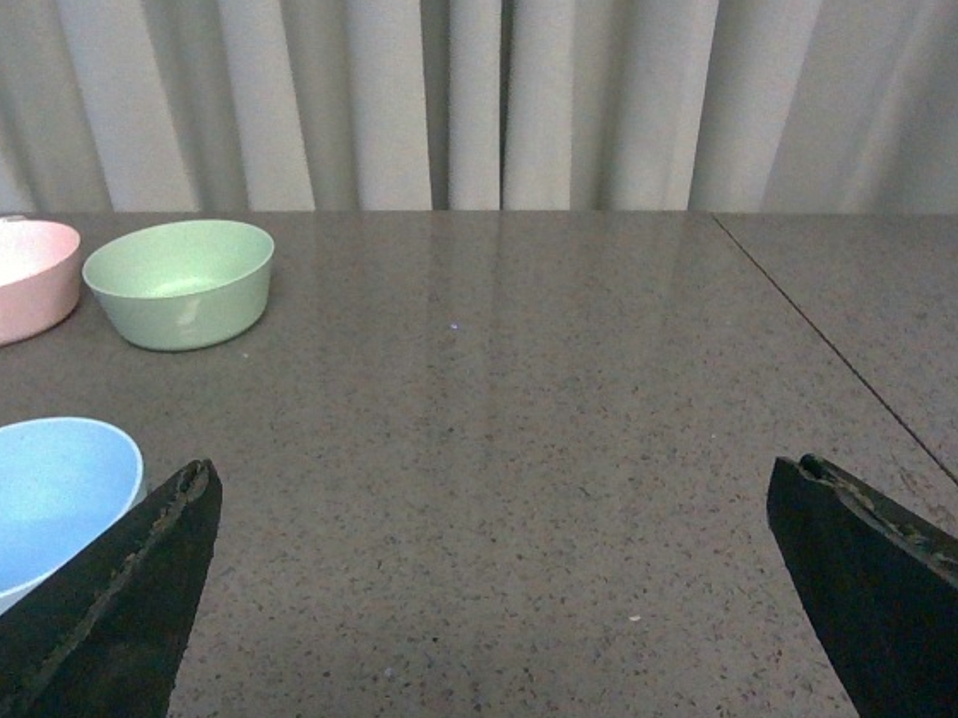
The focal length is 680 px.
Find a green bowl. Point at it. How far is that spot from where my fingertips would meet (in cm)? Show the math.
Where the fingertips would meet: pixel (474, 473), depth ≈ 10.0 cm
Green bowl: pixel (204, 300), depth ≈ 40.1 cm
Forward = object depth − fingertip depth = 40.1 − 10.0 = 30.1 cm
Right of the fingertips ≈ -13.5 cm
Down from the fingertips ≈ -3.5 cm
Total distance = √(forward² + right² + down²) = √(30.1² + (-13.5)² + (-3.5)²) = 33.2 cm
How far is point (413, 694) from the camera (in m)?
0.231
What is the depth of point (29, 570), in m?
0.244
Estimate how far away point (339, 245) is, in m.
0.565
